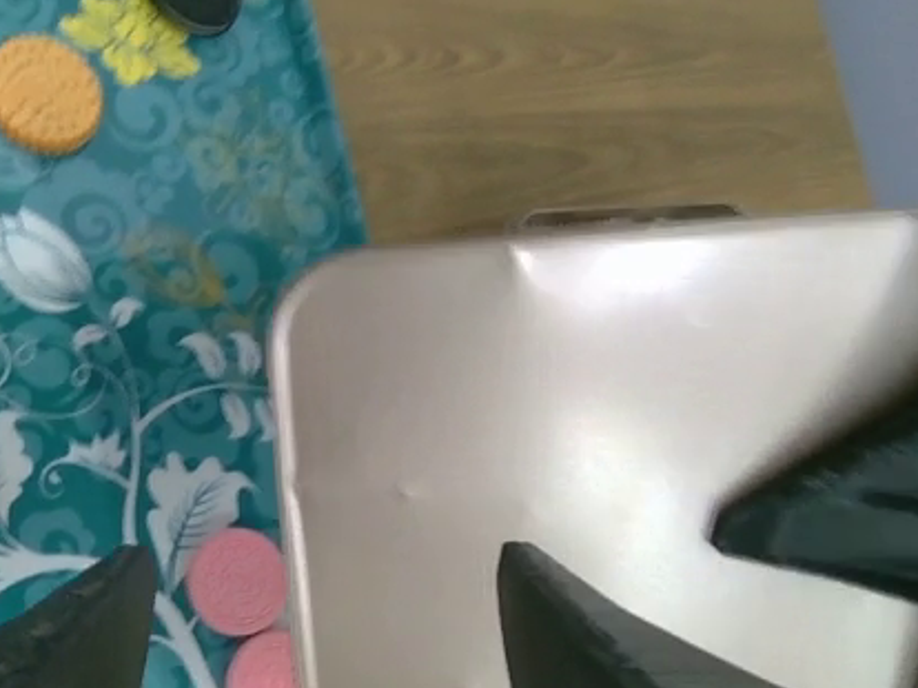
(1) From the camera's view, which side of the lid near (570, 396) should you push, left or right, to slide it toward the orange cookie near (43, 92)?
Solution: right
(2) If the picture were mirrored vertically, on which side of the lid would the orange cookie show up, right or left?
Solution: left
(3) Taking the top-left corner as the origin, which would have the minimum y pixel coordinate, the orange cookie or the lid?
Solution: the orange cookie
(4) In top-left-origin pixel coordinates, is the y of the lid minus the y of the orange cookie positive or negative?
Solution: positive
